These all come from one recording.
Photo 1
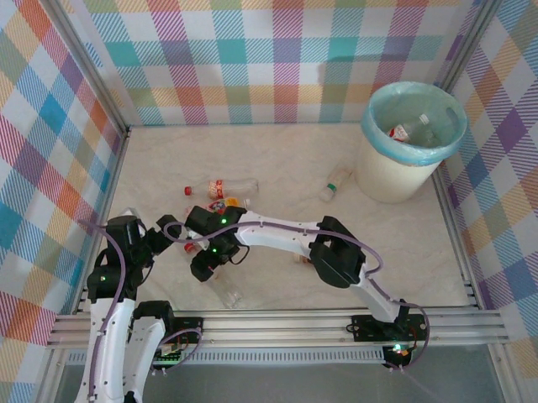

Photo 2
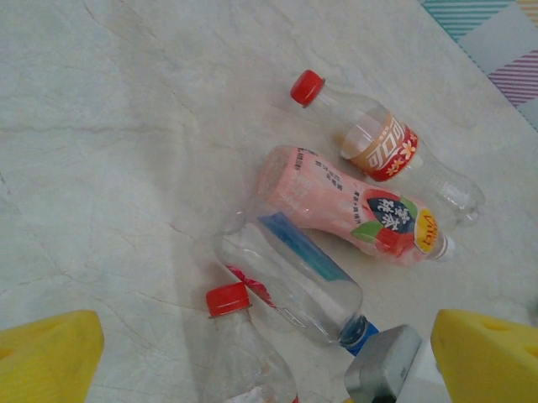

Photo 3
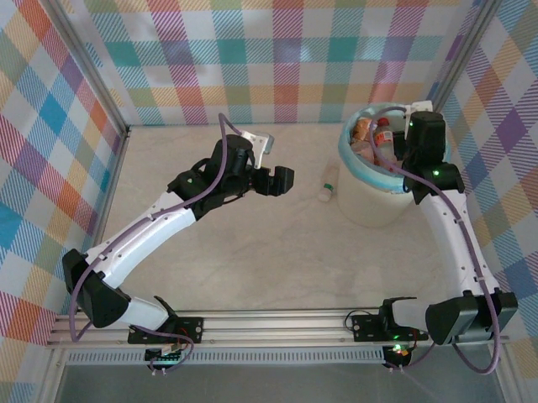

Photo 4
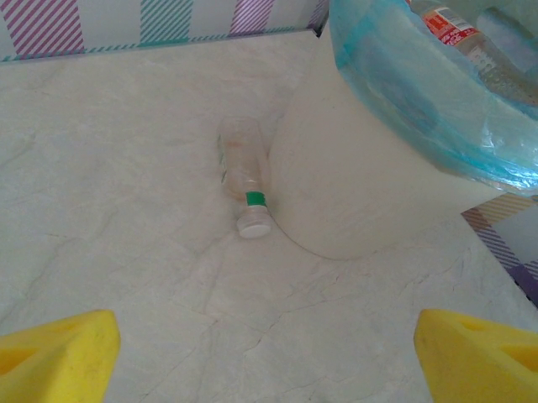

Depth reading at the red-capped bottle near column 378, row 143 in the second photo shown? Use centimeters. The red-capped bottle near column 378, row 143 in the second photo shown sits about 30.4cm away.
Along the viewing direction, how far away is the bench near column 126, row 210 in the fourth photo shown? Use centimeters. Close to 39.5cm.
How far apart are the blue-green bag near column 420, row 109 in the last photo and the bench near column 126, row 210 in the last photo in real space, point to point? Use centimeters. Straight line: 33.1cm.
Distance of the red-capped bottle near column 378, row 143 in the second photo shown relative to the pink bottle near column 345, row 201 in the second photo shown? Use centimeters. About 8.1cm.
